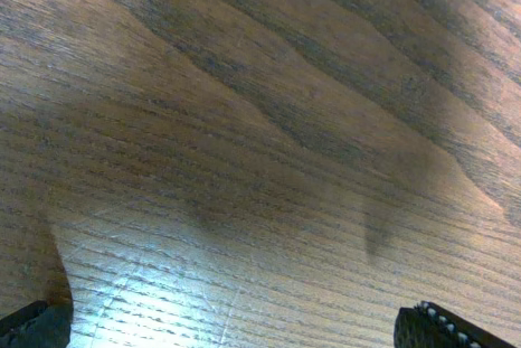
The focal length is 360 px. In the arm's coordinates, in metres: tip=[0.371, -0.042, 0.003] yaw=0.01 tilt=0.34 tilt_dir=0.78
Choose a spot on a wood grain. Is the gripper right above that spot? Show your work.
Wood grain: pixel (250, 167)
Spot straight below the gripper: (221, 299)
Error right in the picture ≈ 0.008 m
Error up in the picture ≈ 0.039 m
Picture right, in the arm's axes = (cos(yaw), sin(yaw)) = (cos(0.01), sin(0.01)) = (1.000, 0.010)
Picture up, in the arm's axes = (-sin(yaw), cos(yaw)) = (-0.010, 1.000)
Move = error right × picture right + error up × picture up = 0.008 × (1.000, 0.010) + 0.039 × (-0.010, 1.000) = (0.008, 0.039) m
Goal = tip + move = (0.371, -0.042) + (0.008, 0.039) = (0.379, -0.003) m
Distance to move = √(0.008² + 0.039²) = 0.040 m
Lined up (within 0.02 m)? 0.040 ≥ 0.02, so no
